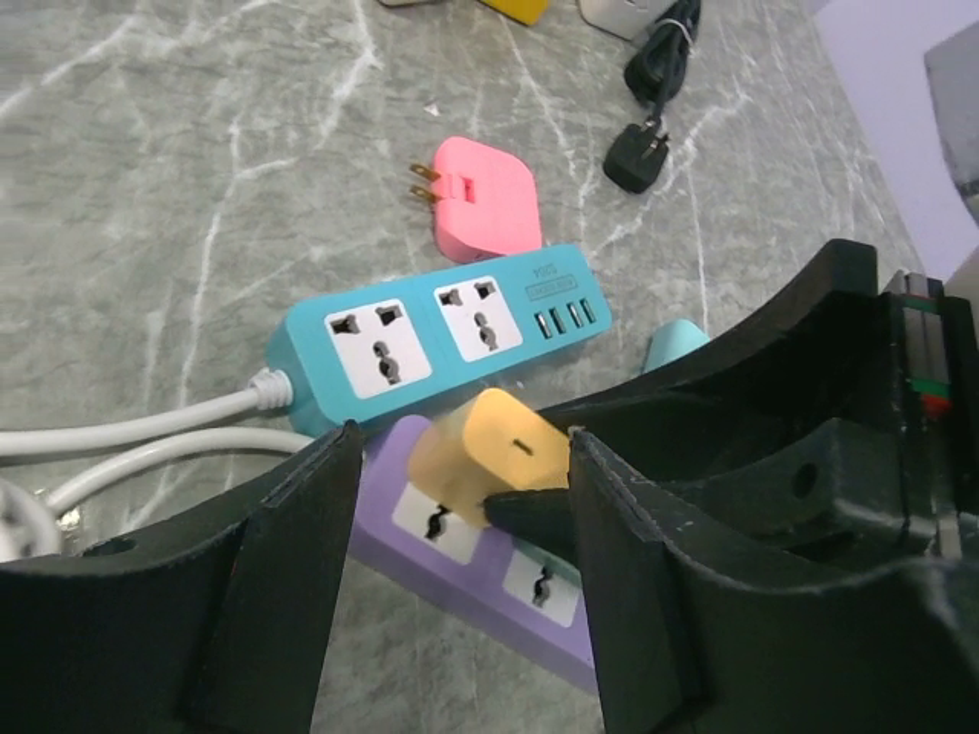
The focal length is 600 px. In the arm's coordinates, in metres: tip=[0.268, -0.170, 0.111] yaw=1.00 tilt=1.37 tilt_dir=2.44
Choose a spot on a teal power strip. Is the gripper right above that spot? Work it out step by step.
Teal power strip: at (445, 328)
Going straight down, the gripper lands at: (370, 491)
Offset right in the picture ≈ 0.026 m
Offset up in the picture ≈ 0.072 m
Picture right, in the arm's axes = (cos(yaw), sin(yaw)) = (cos(1.00), sin(1.00)) = (0.540, 0.841)
Picture up, in the arm's axes = (-sin(yaw), cos(yaw)) = (-0.841, 0.540)
Move = offset right × picture right + offset up × picture up = 0.026 × (0.540, 0.841) + 0.072 × (-0.841, 0.540) = (-0.047, 0.061) m
Goal = tip + move = (0.268, -0.170) + (-0.047, 0.061) = (0.221, -0.109) m
Distance to move = √((-0.047)² + 0.061²) = 0.077 m
Lined up (within 0.02 m)? 0.077 ≥ 0.02, so no
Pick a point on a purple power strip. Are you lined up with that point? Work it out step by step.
Purple power strip: at (476, 587)
Going straight down, the gripper lands at: (370, 491)
Offset right in the picture ≈ 0.042 m
Offset up in the picture ≈ -0.027 m
Picture right, in the arm's axes = (cos(yaw), sin(yaw)) = (cos(1.00), sin(1.00)) = (0.540, 0.841)
Picture up, in the arm's axes = (-sin(yaw), cos(yaw)) = (-0.841, 0.540)
Move = offset right × picture right + offset up × picture up = 0.042 × (0.540, 0.841) + (-0.027) × (-0.841, 0.540) = (0.045, 0.021) m
Goal = tip + move = (0.268, -0.170) + (0.045, 0.021) = (0.313, -0.149) m
Distance to move = √(0.045² + 0.021²) = 0.050 m
Lined up (within 0.02 m)? 0.050 ≥ 0.02, so no
